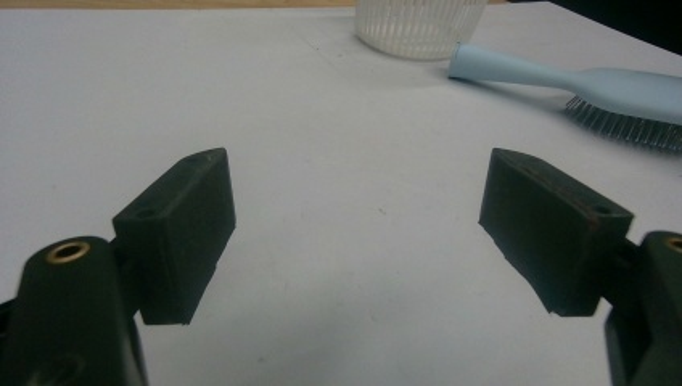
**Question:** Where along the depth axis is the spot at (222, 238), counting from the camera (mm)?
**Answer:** 94mm

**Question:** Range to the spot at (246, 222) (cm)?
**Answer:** 16.4cm

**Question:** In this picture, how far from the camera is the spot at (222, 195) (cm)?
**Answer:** 9.4cm

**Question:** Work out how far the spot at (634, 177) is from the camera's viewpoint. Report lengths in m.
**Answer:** 0.250m

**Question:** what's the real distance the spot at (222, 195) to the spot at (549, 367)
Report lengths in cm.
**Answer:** 13.8cm

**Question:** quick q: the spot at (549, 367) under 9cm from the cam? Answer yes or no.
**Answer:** No

